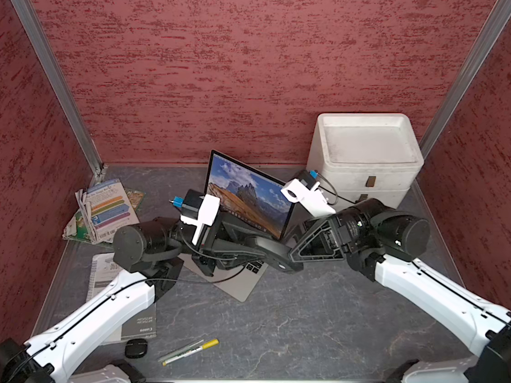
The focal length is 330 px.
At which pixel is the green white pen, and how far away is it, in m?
(189, 346), 0.819 m
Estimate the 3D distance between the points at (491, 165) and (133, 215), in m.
1.055
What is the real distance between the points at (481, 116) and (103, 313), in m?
1.064
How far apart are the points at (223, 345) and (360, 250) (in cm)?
46.3
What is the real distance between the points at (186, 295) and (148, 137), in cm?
57.4
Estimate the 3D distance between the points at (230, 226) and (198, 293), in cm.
48.3
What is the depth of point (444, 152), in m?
1.101
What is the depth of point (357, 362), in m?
0.810
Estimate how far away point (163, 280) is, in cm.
55.2
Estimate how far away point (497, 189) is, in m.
0.868
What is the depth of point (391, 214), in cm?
51.3
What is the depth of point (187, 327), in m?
0.861
